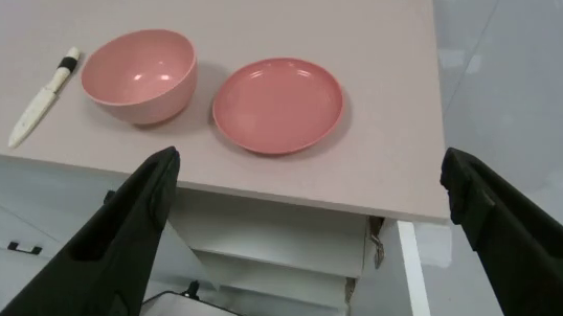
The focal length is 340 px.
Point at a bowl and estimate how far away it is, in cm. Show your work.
Position in the image: (139, 74)
Endpoints: (81, 77), (196, 77)
Size in pixels = 196 - 81 = 115 px
True size: about 15.0 cm
Depth = focal length * true size / size in pixels = 340 * 15.0 / 115 = 44.3 cm
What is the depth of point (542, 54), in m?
0.78
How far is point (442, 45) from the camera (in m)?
0.80
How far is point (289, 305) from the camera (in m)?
1.03
